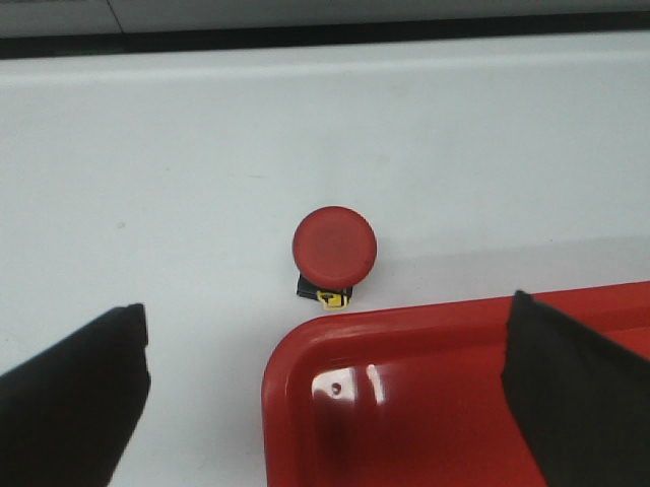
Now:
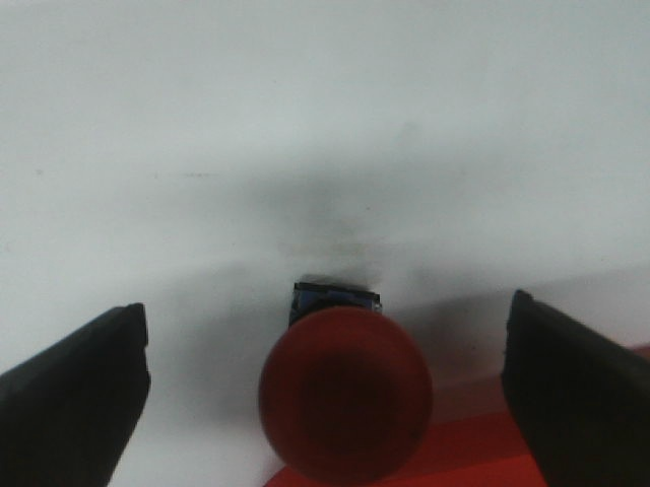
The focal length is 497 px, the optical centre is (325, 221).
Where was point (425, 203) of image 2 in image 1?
[387, 201]
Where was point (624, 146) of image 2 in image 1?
[509, 176]
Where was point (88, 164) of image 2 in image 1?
[192, 167]
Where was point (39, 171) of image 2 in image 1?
[164, 169]
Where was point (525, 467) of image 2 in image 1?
[446, 362]
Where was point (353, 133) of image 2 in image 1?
[346, 159]
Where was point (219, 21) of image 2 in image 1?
[273, 96]
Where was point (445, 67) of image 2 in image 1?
[401, 126]
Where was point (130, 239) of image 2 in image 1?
[211, 210]
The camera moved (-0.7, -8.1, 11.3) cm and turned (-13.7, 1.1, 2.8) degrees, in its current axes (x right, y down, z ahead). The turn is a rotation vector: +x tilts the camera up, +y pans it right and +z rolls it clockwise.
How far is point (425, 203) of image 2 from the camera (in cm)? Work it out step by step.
Match in image 1: (387, 201)
Lens distortion: small
Corrected for the turn = (387, 201) rotated by (13.7, -1.1, -2.8) degrees = (376, 76)
Parallax in y = 76 - 203 = -127 px
Pixels from centre = 76 - 221 = -145 px
Depth = (focal length * move down - pixels from centre * move ahead) / parallax = (497 * (-8.1) - (-145) * 11.3) / (-127) = (-4025.7 - (-1638.5)) / (-127) = -2387.2 / (-127) = 18.8 cm
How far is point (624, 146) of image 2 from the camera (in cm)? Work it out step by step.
Match in image 1: (509, 176)
Lens distortion: small
Corrected for the turn = (509, 176) rotated by (13.7, -1.1, -2.8) degrees = (502, 43)
Parallax in x = 502 - 624 = -122 px
Pixels from centre = 502 - 325 = 177 px
Depth = (focal length * move right - pixels from centre * move ahead) / parallax = (497 * (-0.7) - 177 * 11.3) / (-122) = (-347.9 - 2000.1) / (-122) = -2348 / (-122) = 19.2 cm
